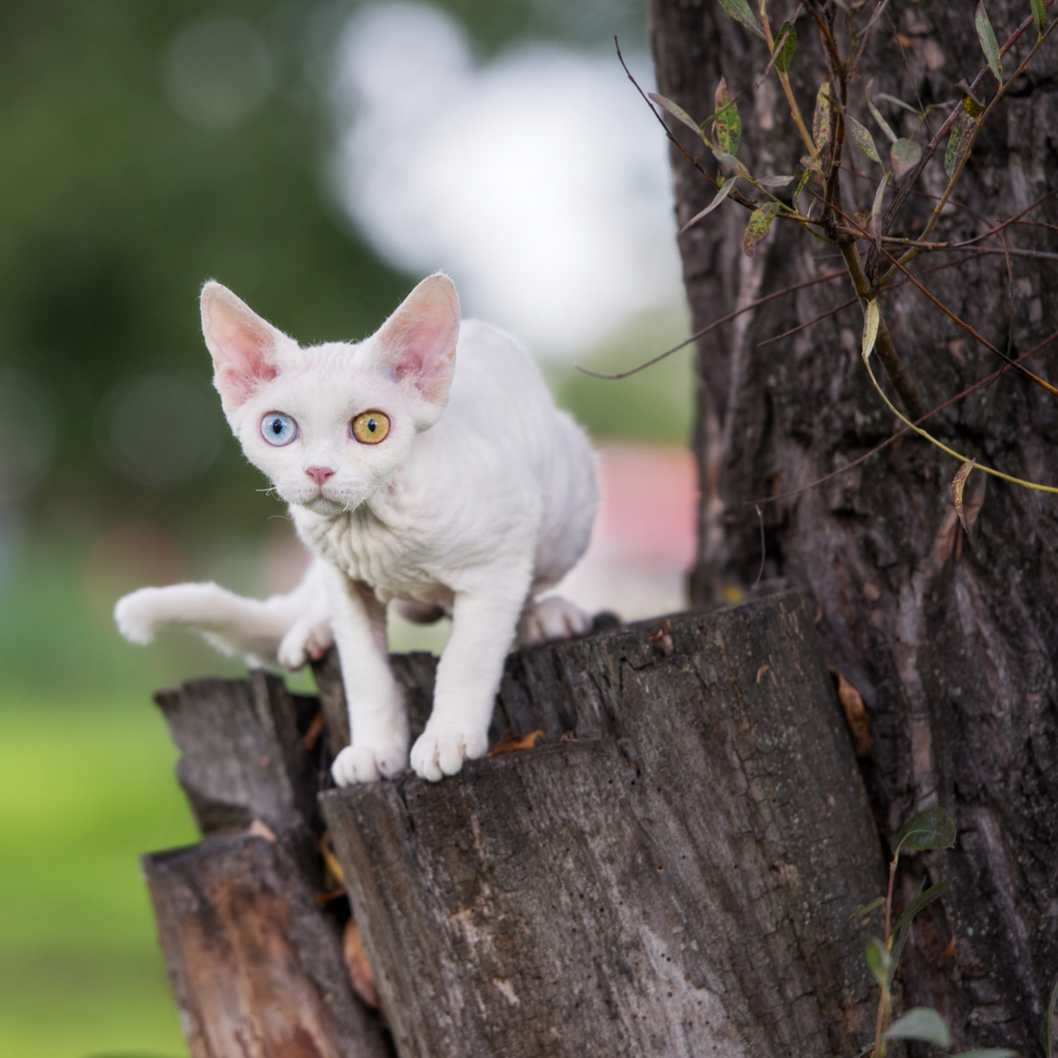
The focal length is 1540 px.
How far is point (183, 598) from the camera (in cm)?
74.0
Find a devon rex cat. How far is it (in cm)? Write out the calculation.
Pixel: (398, 516)
Edge pixels: (377, 334), (427, 778)
Size in pixels = √((427 - 377)² + (778 - 334)²) = 447 px
Physical size ≈ 19.0 cm
Distance from the camera = focal length · physical size / size in pixels = 1540 · 19.0 / 447 = 65.5 cm
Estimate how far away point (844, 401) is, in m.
0.720
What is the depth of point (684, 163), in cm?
80.5
